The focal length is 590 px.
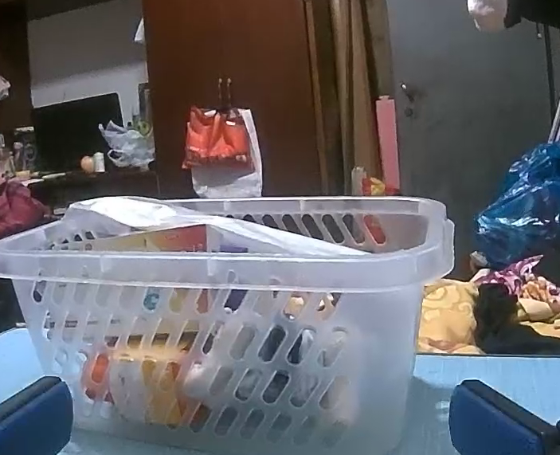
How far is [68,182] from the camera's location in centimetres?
293.0

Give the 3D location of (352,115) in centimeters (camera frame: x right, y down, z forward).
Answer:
(34.3, -53.1, 276.9)

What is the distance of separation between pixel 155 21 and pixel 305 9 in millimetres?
708

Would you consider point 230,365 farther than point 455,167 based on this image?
No

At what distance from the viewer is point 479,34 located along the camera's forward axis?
255.4 centimetres

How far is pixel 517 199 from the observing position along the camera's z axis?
63.53 inches

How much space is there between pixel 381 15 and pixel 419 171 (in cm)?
76.9

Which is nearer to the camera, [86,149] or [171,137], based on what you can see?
[171,137]

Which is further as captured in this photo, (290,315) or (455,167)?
(455,167)

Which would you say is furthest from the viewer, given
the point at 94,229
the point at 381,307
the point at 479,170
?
the point at 479,170

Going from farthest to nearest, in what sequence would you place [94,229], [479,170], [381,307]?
[479,170]
[94,229]
[381,307]

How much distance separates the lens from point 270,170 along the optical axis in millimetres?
2611

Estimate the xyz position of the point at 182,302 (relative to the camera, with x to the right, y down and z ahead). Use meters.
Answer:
(-0.053, 0.040, 0.315)

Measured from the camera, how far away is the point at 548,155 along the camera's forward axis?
1683 mm

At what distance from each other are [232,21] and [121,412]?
7.901ft

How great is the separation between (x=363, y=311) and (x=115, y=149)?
2.755m

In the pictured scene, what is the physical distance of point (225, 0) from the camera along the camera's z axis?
2.515 meters

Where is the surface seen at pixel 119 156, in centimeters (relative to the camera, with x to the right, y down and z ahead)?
(-79.6, -35.5, 286.7)

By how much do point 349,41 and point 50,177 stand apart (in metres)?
1.674

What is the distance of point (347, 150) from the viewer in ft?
9.107

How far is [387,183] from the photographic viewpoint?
2.816 meters

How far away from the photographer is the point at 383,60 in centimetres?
274.4

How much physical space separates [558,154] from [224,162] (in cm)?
141.8
